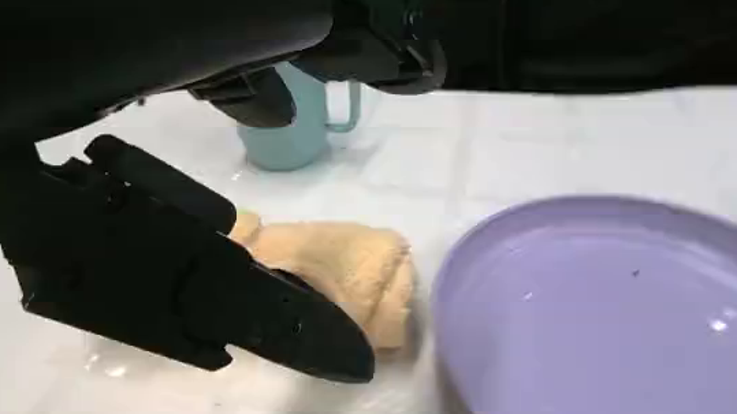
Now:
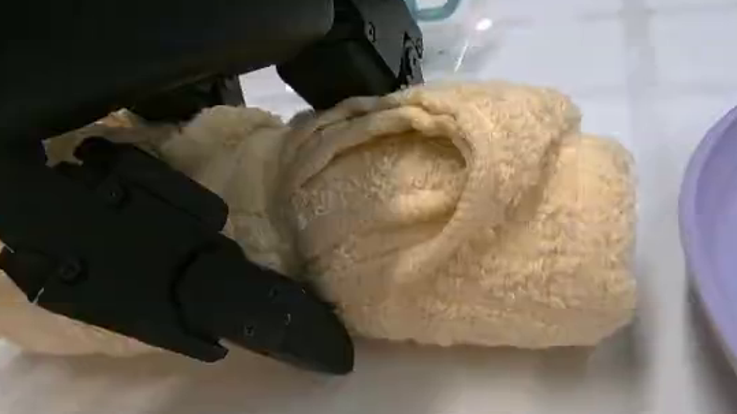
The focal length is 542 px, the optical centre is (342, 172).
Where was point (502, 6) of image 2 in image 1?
[388, 110]
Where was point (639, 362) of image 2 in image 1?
[415, 343]
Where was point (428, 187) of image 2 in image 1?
[326, 266]
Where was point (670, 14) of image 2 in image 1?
[486, 136]
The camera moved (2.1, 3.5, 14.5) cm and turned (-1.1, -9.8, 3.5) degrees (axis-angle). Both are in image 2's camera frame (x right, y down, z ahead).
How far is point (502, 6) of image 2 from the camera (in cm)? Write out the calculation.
Match in image 1: (388, 110)
Lens distortion: small
Corrected for the turn = (388, 110) rotated by (1.1, 9.8, -3.5) degrees = (479, 92)
Disparity in y = 92 - 6 = 86 px
Pixels from centre = 92 - 172 = -80 px
Depth = (focal length * move down - pixels from centre * move ahead) / disparity = (542 * 3.5 - (-80) * 14.5) / 86 = (1897 - (-1160)) / 86 = 3057 / 86 = 35.5 cm
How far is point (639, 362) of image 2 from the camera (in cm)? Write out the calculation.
Match in image 1: (415, 343)
Lens distortion: small
Corrected for the turn = (415, 343) rotated by (1.1, 9.8, -3.5) degrees = (522, 330)
Disparity in x = 522 - 639 = -117 px
Pixels from centre = 522 - 342 = 180 px
Depth = (focal length * move right - pixels from centre * move ahead) / disparity = (542 * 2.1 - 180 * 14.5) / (-117) = (1138.2 - 2610) / (-117) = -1471.8 / (-117) = 12.6 cm
